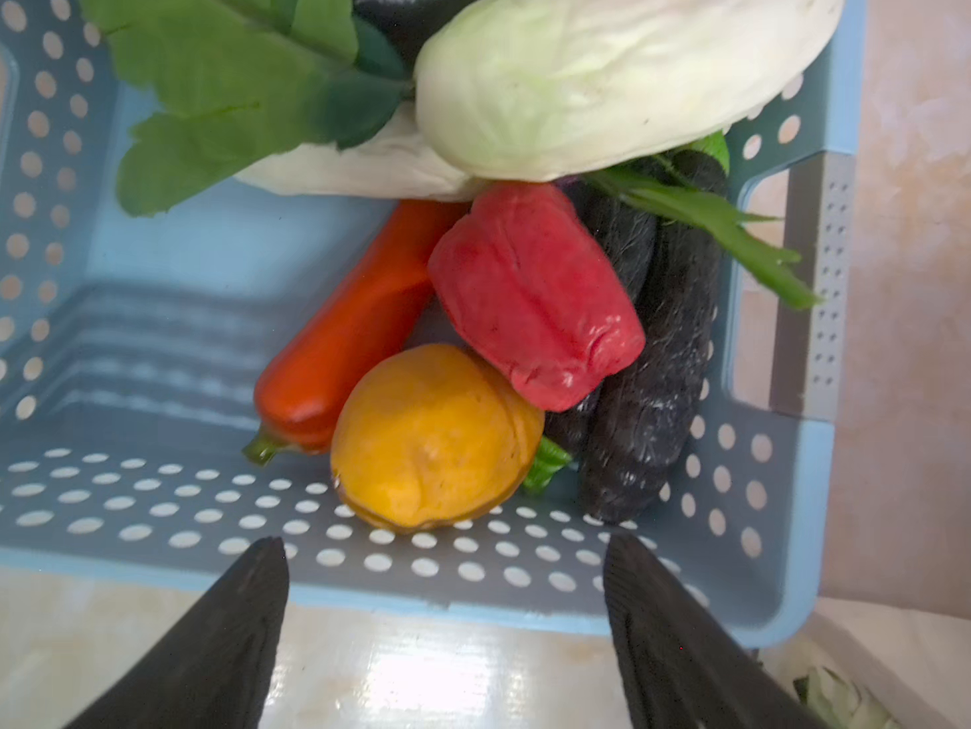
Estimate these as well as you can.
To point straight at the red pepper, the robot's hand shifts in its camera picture up.
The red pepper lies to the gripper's right.
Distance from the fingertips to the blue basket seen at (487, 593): 5.0cm.
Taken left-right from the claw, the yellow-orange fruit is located 0.1cm left.
